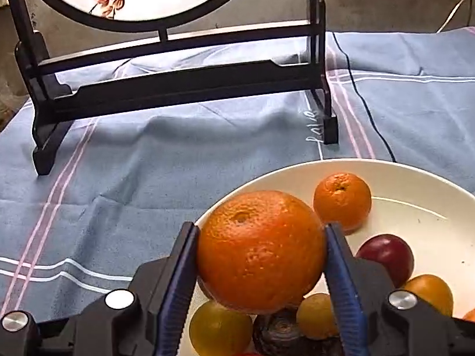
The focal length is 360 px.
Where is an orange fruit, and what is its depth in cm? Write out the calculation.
Location: (263, 243)
Endpoints: (197, 252), (325, 252)
Apparent size = 325 - 197 = 128 px
Actual size: about 4.0 cm
Depth = focal length * actual size / apparent size = 360 * 4.0 / 128 = 11.2 cm
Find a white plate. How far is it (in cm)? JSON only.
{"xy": [457, 238], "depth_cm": 24.5}
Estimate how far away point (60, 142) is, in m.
0.413
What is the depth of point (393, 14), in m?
1.035
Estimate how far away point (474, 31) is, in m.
0.616
